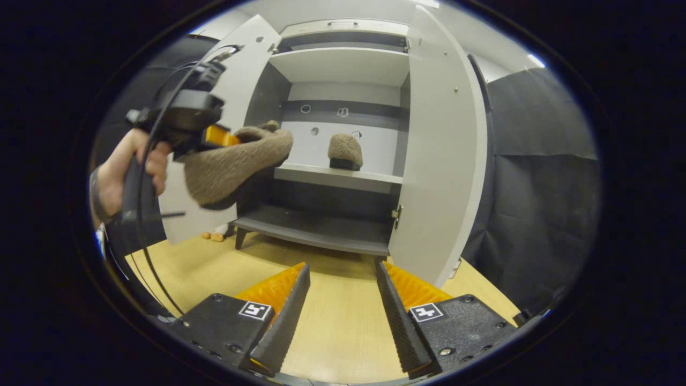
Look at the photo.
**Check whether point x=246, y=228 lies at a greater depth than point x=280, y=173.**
No.

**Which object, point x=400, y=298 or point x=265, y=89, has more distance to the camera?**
Point x=265, y=89.

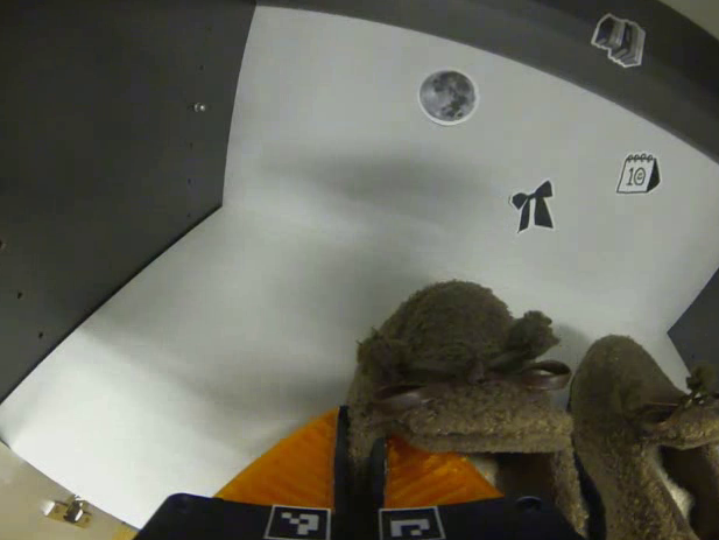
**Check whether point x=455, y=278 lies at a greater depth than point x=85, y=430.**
Yes.

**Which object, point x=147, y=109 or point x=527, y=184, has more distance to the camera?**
Point x=527, y=184.

